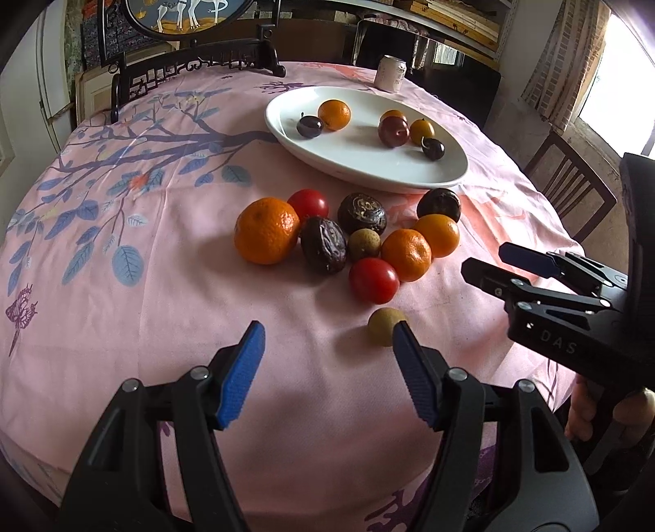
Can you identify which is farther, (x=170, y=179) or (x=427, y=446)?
(x=170, y=179)

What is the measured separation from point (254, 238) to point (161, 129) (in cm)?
28.3

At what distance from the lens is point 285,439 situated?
0.105 m

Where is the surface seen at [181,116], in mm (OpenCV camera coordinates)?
(-222, -218, 289)

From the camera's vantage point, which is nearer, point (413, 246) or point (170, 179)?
point (413, 246)

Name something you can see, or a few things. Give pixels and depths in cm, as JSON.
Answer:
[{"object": "small tan longan", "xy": [385, 326], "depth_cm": 13.7}, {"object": "drink can", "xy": [390, 72], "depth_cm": 44.4}, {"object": "white plate", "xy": [409, 172], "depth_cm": 26.2}]

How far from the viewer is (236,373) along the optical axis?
0.262 ft

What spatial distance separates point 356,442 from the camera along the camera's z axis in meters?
0.108

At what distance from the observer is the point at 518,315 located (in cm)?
9.3

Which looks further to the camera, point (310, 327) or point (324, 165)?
point (324, 165)

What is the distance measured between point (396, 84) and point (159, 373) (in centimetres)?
64.9

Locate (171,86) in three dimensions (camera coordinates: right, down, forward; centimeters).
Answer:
(-33.5, -37.3, 36.7)

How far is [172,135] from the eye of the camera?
25.5 cm

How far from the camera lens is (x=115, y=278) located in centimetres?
13.7

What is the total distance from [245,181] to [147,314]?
142 mm

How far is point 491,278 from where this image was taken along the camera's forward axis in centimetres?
13.3

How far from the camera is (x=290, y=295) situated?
15.9 centimetres

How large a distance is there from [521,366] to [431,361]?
0.133m
